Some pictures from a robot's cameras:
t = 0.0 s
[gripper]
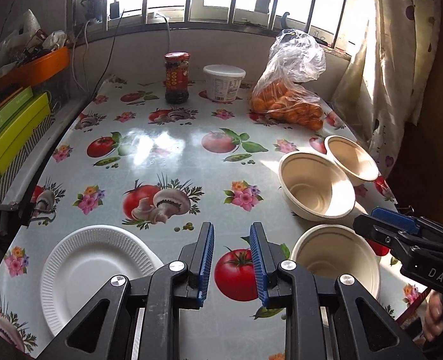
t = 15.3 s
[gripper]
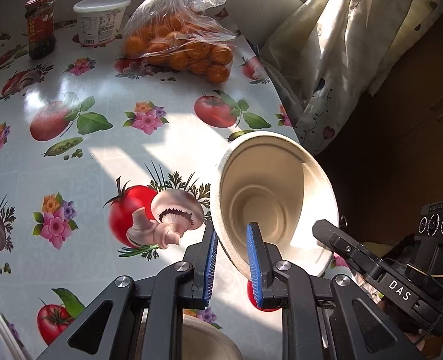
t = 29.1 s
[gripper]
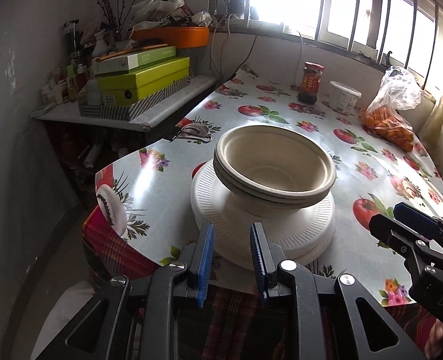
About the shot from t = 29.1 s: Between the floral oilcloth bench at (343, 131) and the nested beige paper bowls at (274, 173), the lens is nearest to the nested beige paper bowls.
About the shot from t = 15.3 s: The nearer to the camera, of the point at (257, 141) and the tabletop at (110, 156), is the point at (257, 141).
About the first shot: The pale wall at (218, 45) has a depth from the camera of 53.3 cm.
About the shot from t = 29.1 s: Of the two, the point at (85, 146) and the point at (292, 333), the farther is the point at (85, 146).
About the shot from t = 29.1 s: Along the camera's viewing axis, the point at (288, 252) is 16.7 cm out.
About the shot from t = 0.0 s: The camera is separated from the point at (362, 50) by 46.9 cm.
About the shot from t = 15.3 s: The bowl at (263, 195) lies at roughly 18.9 cm from the camera.
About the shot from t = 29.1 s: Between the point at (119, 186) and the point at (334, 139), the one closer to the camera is the point at (119, 186).
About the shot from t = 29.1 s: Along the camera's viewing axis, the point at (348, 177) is 29.3 cm out.
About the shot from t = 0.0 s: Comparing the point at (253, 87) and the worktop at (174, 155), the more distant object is the point at (253, 87).
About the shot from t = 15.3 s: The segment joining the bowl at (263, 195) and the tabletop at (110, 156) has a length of 17.3 cm.
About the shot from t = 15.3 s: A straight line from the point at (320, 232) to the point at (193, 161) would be 16.3 cm long.
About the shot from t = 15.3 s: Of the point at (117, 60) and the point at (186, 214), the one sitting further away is the point at (117, 60).
